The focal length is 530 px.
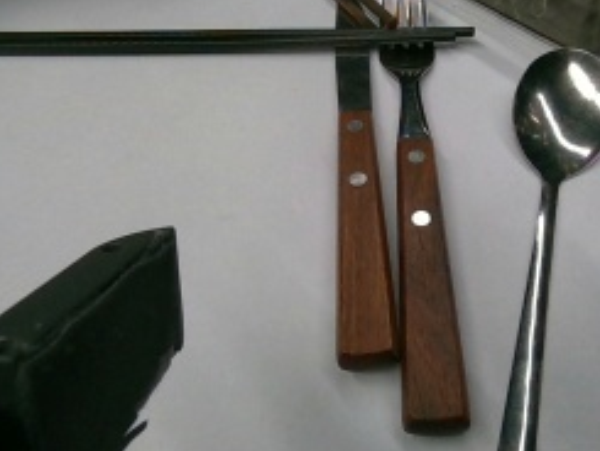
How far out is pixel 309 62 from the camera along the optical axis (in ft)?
0.755

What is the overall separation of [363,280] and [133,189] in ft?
0.316

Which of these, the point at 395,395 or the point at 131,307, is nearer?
the point at 131,307

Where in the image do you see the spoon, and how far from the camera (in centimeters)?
[557,126], 17.1 centimeters

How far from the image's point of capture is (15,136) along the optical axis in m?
0.230

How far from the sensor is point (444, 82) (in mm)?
209

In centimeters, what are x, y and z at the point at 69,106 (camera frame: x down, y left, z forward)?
(-5.0, 9.5, 23.7)

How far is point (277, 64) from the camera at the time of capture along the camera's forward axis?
23.3 cm

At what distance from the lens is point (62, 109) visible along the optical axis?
23.7cm

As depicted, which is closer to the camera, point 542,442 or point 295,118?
point 542,442

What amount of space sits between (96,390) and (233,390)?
0.083m

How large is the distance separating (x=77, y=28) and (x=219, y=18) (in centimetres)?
7.1

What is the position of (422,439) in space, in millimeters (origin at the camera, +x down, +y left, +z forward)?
(53, -30, 129)

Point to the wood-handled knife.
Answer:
[361,243]

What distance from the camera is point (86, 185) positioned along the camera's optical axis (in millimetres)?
205

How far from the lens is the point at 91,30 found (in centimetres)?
27.4

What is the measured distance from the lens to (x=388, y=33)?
8.74 inches

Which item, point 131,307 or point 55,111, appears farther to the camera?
point 55,111

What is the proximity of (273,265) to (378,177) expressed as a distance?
44mm
